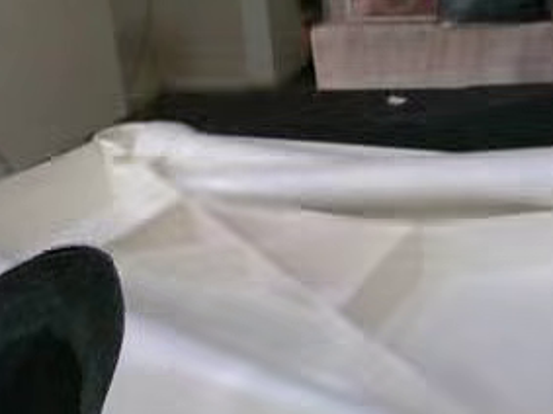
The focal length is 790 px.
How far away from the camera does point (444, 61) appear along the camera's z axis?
110.8 cm

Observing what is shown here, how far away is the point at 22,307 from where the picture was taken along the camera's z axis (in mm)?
79

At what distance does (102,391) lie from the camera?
0.094m

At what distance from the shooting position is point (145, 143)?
585 millimetres

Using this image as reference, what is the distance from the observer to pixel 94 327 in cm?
9.0

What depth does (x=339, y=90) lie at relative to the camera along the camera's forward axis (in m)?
0.819
